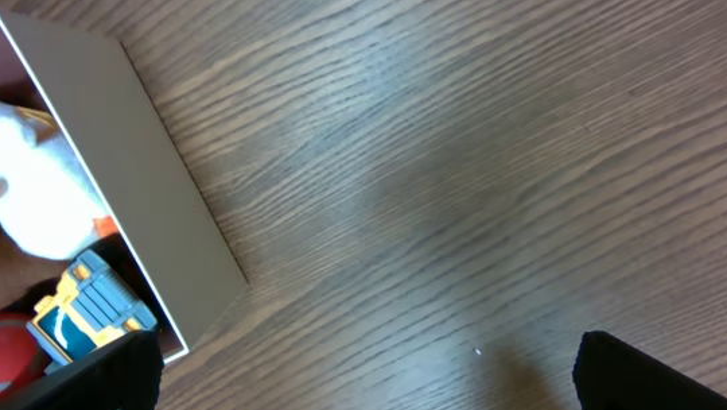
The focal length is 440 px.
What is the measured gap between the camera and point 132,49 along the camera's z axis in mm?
290

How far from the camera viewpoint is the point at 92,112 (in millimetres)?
229

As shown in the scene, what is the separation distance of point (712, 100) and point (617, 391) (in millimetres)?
263

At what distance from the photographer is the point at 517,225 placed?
28.7 cm

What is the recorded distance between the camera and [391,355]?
314 millimetres

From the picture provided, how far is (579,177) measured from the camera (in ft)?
0.91

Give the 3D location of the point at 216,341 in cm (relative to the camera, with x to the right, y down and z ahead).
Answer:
(-11.0, 10.2, 32.7)

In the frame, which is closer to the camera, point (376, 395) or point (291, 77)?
point (291, 77)

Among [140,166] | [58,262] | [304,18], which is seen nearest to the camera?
[140,166]

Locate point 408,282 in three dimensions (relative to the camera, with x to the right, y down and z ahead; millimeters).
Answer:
(31, 53, 302)

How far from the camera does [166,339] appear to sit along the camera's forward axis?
9.71 inches

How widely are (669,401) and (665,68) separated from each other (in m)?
0.26

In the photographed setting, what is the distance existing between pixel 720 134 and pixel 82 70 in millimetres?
375

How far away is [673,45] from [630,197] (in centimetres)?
9.4

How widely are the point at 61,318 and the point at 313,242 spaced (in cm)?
15.2

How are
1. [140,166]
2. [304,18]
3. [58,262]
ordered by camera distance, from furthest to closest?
[58,262] → [304,18] → [140,166]

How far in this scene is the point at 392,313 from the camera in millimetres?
307

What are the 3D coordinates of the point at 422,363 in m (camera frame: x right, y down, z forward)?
(0.042, 0.112, 0.313)

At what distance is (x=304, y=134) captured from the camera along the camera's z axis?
28.9 cm

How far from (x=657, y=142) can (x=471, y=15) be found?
0.456 feet

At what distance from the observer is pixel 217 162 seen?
0.30 meters

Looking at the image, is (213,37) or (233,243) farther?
(233,243)
